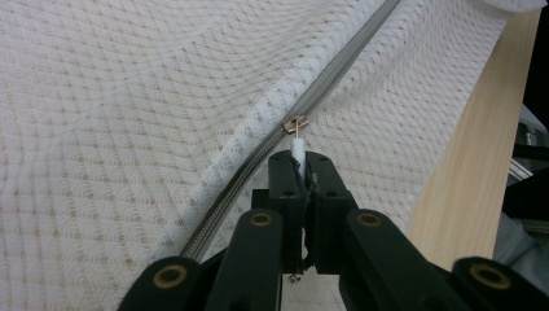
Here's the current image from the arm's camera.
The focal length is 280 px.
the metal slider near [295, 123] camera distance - 12.7 cm
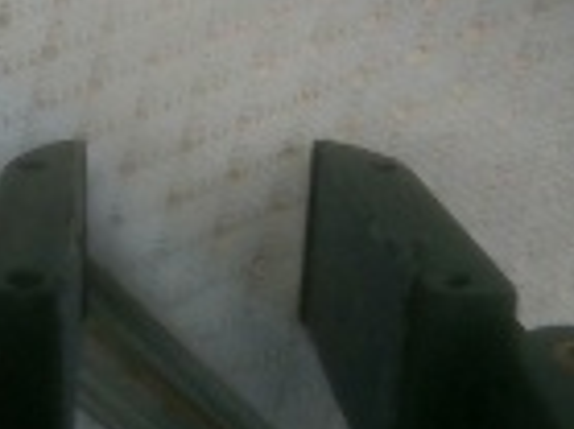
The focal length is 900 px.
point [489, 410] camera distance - 7.5 cm
